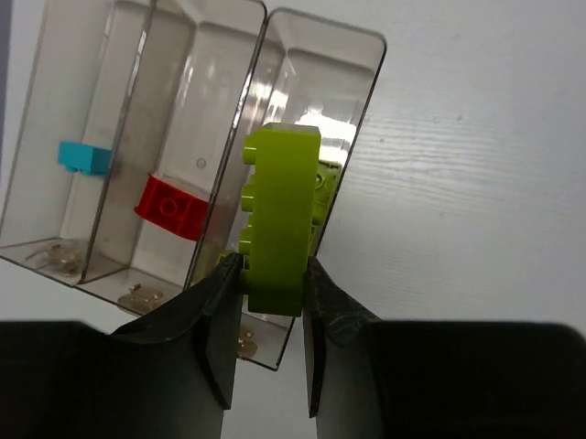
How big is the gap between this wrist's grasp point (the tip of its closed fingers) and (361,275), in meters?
0.16

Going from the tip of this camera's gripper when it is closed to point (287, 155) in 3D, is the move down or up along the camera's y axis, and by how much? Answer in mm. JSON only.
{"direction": "up", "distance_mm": 37}

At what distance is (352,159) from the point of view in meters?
0.28

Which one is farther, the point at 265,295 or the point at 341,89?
the point at 341,89

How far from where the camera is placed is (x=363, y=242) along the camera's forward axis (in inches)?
11.37

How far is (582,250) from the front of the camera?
0.859 feet

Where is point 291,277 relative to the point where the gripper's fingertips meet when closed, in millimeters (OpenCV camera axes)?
(7, 2, -27)

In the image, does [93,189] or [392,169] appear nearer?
[392,169]

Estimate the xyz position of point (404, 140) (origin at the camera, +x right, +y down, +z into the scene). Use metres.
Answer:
(0.091, -0.064, 0.277)

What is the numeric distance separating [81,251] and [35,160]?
82 millimetres

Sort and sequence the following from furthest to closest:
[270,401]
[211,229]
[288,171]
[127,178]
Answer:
1. [270,401]
2. [127,178]
3. [211,229]
4. [288,171]

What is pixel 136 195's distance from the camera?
300mm

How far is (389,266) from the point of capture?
0.29 metres

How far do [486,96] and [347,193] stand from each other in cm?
12.4

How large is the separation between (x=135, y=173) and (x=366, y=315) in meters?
0.25

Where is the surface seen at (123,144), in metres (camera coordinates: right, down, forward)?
(-0.117, -0.057, 0.257)

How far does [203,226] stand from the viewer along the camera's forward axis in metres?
0.25

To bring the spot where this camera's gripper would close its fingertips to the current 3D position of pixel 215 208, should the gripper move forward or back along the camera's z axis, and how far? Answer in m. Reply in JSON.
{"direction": "forward", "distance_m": 0.100}

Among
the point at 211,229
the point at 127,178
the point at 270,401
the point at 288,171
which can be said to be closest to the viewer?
the point at 288,171

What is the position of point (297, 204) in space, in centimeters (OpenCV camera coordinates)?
(0.4, -0.6, 11.5)

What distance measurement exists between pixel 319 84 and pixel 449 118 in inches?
4.04

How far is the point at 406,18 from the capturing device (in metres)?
0.27

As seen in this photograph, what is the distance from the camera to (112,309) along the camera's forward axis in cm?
33.4

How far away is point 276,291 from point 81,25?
32.2cm

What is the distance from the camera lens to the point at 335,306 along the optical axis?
3.52 inches

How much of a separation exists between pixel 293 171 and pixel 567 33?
10.59 inches
